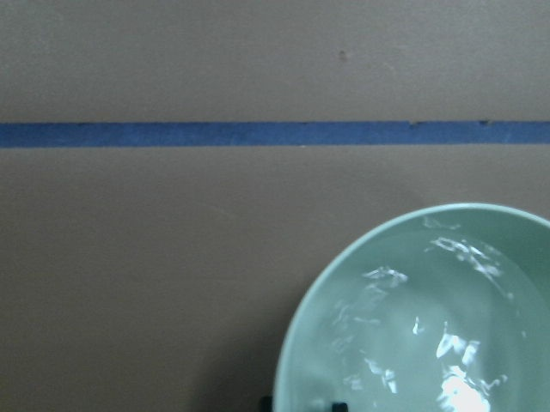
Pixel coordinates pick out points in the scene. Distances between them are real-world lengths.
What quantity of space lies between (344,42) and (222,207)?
3.30 inches

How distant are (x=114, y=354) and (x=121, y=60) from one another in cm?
11.4

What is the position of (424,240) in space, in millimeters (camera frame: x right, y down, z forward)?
(58, 13, 155)

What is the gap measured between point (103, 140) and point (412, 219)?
0.123m

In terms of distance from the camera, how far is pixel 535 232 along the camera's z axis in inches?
6.07

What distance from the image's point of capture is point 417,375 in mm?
157

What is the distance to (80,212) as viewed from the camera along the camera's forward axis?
154 millimetres

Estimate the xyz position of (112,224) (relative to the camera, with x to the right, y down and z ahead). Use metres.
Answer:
(-0.063, 0.006, 0.154)

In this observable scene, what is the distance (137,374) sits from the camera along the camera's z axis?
0.501 feet

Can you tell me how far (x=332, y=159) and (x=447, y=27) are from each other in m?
0.075

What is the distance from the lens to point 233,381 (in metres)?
0.155

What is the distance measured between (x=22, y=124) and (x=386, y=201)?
146 millimetres

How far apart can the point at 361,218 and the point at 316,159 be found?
0.030 meters

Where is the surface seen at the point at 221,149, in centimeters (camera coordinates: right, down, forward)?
(-2.1, -2.3, 15.9)

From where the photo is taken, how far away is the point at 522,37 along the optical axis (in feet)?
0.555

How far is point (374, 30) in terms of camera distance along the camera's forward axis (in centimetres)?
16.5

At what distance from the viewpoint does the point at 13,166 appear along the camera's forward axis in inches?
6.01

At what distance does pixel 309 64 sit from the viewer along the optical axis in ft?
0.533
